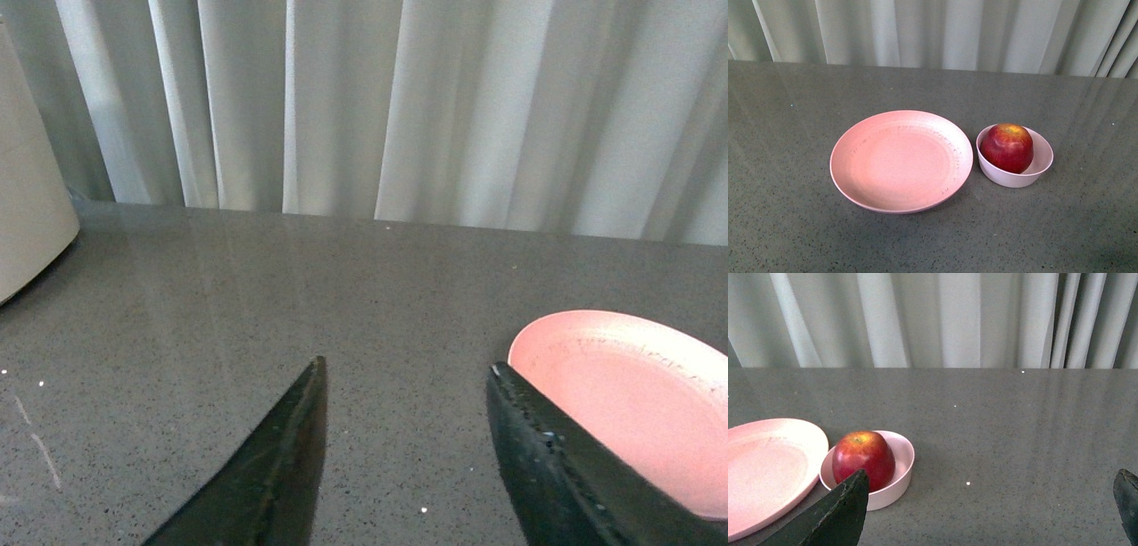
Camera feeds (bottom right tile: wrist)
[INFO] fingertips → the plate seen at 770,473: 43 cm
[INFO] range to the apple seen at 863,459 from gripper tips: 28 cm
